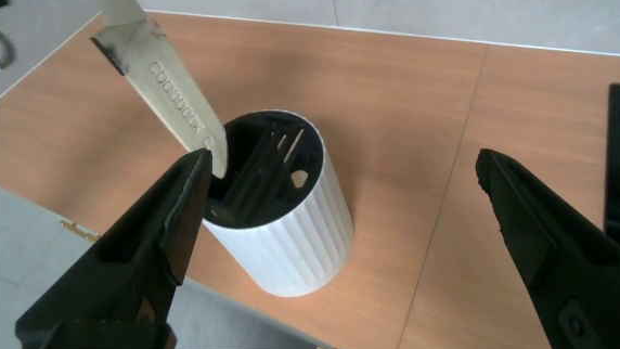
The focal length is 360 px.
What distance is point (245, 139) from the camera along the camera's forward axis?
15.20 inches

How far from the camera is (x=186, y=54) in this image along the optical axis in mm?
867

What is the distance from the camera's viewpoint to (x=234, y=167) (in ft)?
1.223

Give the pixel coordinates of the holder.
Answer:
[289,232]

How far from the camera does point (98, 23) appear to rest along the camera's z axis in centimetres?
103.7
